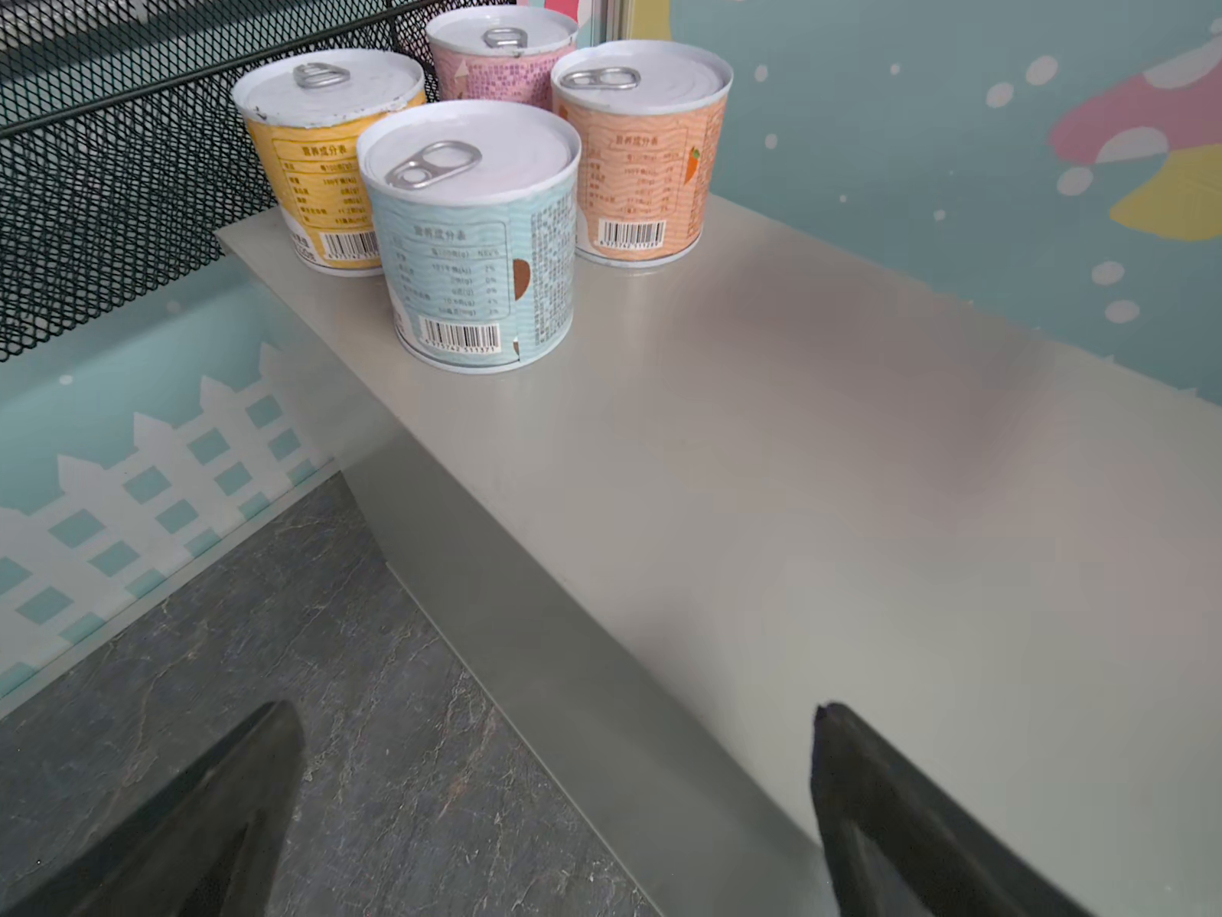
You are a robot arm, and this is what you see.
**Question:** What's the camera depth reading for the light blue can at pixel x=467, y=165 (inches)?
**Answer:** 6.4 inches.

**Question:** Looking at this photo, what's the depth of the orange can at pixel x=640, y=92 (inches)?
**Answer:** 8.2 inches.

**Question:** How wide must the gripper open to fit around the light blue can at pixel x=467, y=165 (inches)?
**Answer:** 2.6 inches.

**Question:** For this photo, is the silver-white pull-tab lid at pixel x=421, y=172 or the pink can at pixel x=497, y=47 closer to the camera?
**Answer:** The silver-white pull-tab lid.

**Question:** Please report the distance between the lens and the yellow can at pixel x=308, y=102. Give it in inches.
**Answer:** 7.9 inches.

